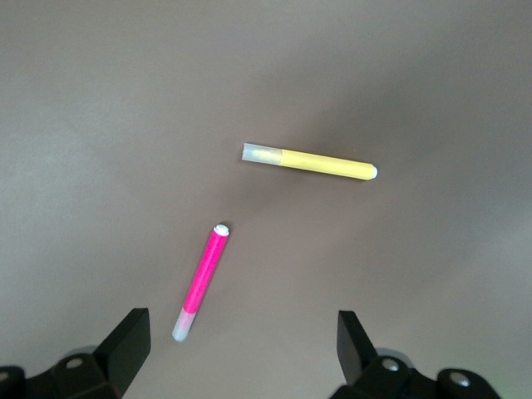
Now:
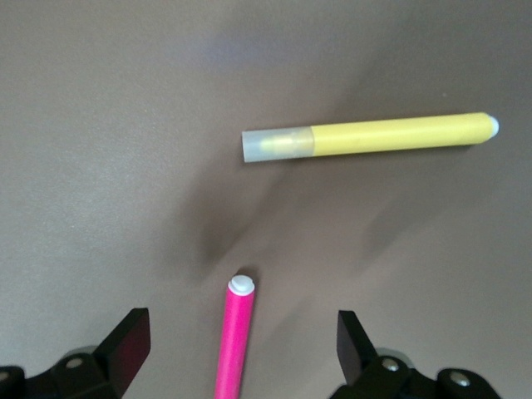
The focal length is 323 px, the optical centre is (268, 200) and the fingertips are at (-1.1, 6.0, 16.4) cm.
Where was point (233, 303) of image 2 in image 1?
[214, 238]
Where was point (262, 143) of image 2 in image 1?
[254, 151]
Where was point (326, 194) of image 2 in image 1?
[281, 188]
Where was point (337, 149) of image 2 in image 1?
[293, 164]
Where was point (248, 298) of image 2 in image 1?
[224, 238]
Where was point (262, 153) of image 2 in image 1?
[252, 157]
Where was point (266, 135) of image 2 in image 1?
[257, 147]
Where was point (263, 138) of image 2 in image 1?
[255, 149]
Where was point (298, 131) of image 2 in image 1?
[274, 150]
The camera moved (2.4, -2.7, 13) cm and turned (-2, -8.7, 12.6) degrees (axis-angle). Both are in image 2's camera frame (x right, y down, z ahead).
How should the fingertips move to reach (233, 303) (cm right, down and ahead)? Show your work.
In image 1: (214, 238)
Lens distortion: small
With the camera's turn undone = (214, 238) rotated by (2, 8.7, -12.6) degrees = (271, 232)
Shift in y = 232 - 303 = -71 px
Pixels from centre = 232 - 200 = 32 px
Depth = (focal length × move down - pixels from centre × move ahead) / shift = (323 × (-2.7) - 32 × 13) / (-71) = (-872.1 - 416) / (-71) = -1288.1 / (-71) = 18.1 cm
Right of the camera = (x - centre x) × depth / focal length = (233 - 268) × 18.1 / 323 = -2.0 cm
Down from the camera = (y - centre y) × depth / focal length = (303 - 200) × 18.1 / 323 = 5.8 cm
From the fingertips = (right, down, depth) - fingertips = (-2.0, 5.8, 18.1) - (-1.1, 6.0, 16.4) = (-0.9, -0.2, 1.7) cm
Between the fingers? no
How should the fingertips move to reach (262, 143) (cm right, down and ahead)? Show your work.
In image 1: (254, 151)
Lens distortion: small
With the camera's turn undone = (254, 151) rotated by (2, 8.7, -12.6) degrees = (291, 138)
Shift in x = 291 - 262 = 29 px
Pixels from centre = 291 - 268 = 23 px
Depth = (focal length × move right - pixels from centre × move ahead) / shift = (323 × 2.4 - 23 × 13) / 29 = (775.2 - 299) / 29 = 476.2 / 29 = 16.4 cm
Right of the camera = (x - centre x) × depth / focal length = (262 - 268) × 16.4 / 323 = -0.3 cm
Down from the camera = (y - centre y) × depth / focal length = (143 - 200) × 16.4 / 323 = -2.9 cm
From the fingertips = (right, down, depth) - fingertips = (-0.3, -2.9, 16.4) - (-1.1, 6.0, 16.4) = (0.8, -8.9, 0.0) cm
Between the fingers? no
